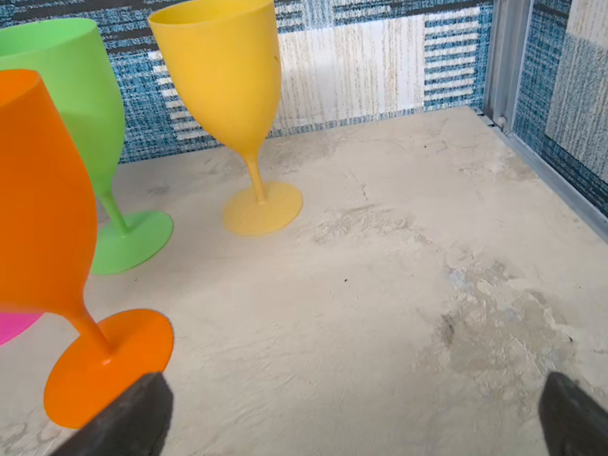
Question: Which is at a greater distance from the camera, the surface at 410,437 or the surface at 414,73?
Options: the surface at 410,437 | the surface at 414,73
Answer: the surface at 414,73

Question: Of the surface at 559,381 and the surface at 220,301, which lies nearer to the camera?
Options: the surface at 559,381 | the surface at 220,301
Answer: the surface at 559,381

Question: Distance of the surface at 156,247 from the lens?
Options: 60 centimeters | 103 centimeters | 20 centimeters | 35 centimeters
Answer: 35 centimeters

